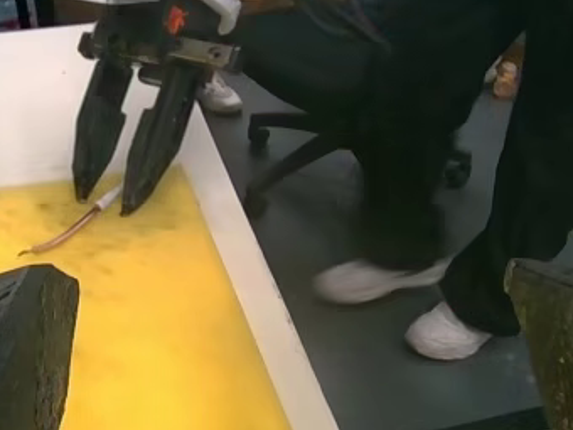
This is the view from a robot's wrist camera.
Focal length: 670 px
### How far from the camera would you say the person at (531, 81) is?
From where the picture was taken, the person at (531, 81) is about 960 mm away.

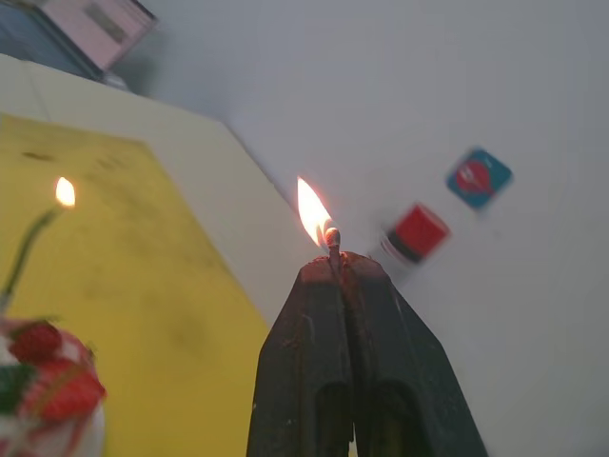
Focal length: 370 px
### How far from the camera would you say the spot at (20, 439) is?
From where the picture was taken, the spot at (20, 439) is about 162 mm away.

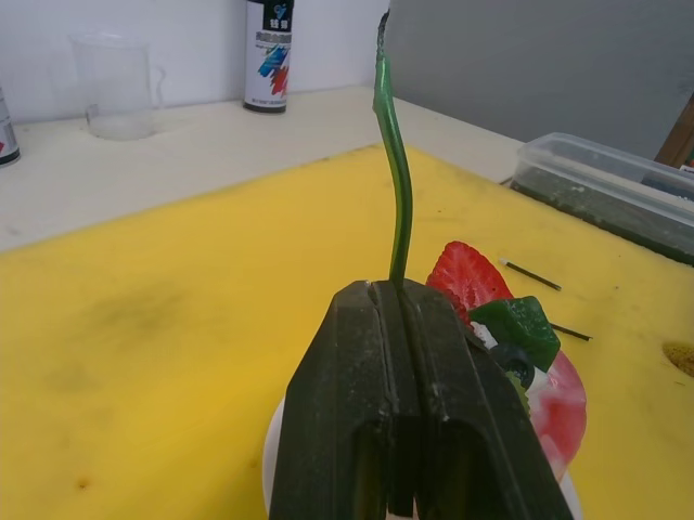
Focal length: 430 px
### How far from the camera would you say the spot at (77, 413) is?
From where the picture was taken, the spot at (77, 413) is about 180 mm away.

